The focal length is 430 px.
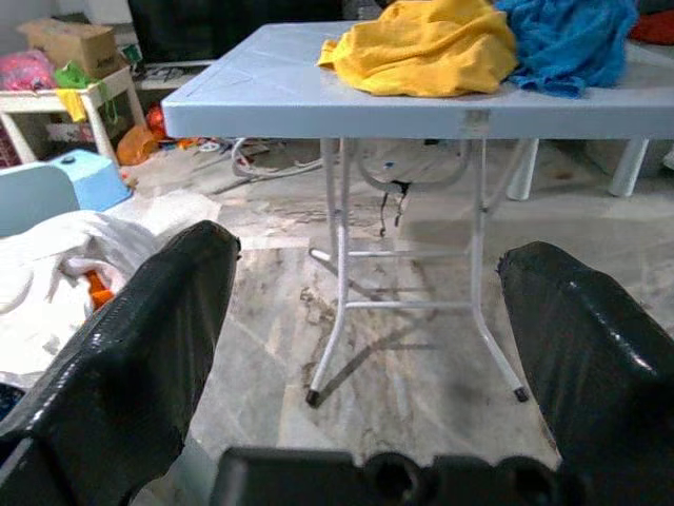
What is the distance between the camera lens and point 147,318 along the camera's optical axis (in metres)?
0.06

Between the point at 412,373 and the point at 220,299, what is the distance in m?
1.03

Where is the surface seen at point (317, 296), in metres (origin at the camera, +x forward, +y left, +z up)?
(1.288, 0.053, -0.135)

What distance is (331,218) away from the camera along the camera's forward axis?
3.388ft

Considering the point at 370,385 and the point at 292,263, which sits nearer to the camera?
the point at 370,385

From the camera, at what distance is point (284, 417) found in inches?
38.58

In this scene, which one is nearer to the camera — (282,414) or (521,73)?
(521,73)

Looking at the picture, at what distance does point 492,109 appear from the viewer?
492 millimetres

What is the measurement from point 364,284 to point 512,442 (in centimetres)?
59.2

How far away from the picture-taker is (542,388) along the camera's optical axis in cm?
8.3

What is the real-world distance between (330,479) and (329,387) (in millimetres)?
1035

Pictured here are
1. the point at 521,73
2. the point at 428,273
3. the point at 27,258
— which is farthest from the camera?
the point at 428,273

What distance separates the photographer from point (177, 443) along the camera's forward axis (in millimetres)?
70

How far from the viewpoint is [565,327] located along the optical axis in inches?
2.91

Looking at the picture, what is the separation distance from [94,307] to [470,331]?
945 mm

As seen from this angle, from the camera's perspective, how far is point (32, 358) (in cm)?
39.5

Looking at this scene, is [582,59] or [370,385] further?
[370,385]

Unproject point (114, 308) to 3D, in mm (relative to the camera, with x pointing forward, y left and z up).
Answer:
(63, 32, -8)

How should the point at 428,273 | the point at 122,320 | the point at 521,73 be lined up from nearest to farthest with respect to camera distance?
1. the point at 122,320
2. the point at 521,73
3. the point at 428,273

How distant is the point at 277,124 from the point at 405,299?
851mm

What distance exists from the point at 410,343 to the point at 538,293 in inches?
42.77

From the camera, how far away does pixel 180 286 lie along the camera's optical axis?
70mm

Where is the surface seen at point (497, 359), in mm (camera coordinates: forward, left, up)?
(1012, -386, -256)
